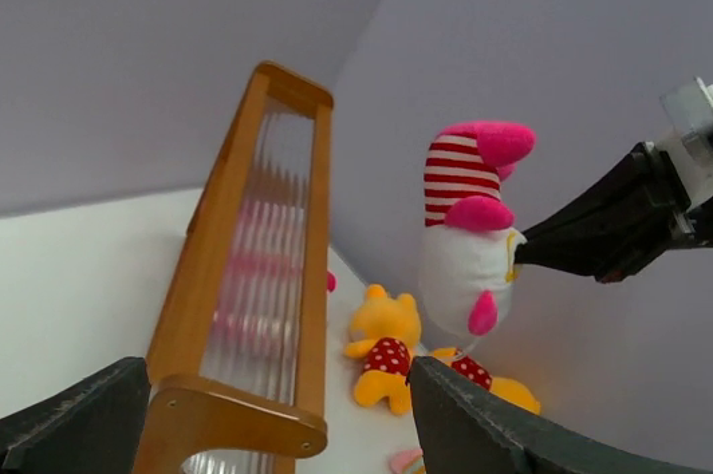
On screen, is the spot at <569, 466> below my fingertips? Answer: Yep.
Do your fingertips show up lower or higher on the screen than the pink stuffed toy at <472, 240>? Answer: In the photo, the fingertips appear lower than the pink stuffed toy at <472, 240>.
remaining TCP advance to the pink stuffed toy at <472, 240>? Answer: 212 millimetres from the fingertips.
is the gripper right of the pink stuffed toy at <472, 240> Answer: Nope.
